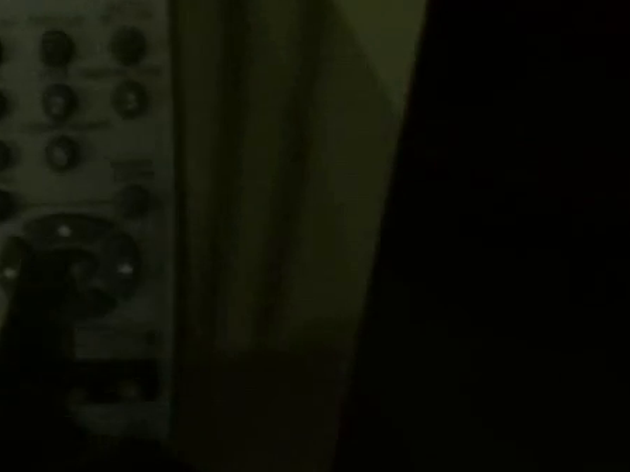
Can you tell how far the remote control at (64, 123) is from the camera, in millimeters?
Around 209 millimeters.
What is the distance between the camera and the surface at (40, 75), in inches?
Approximately 8 inches.
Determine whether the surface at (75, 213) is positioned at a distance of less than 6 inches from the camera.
No.
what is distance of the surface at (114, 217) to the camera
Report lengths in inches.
The camera is 9 inches from the surface at (114, 217).
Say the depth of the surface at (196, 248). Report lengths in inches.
About 10 inches from the camera.
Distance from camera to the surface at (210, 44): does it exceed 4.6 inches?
Yes.
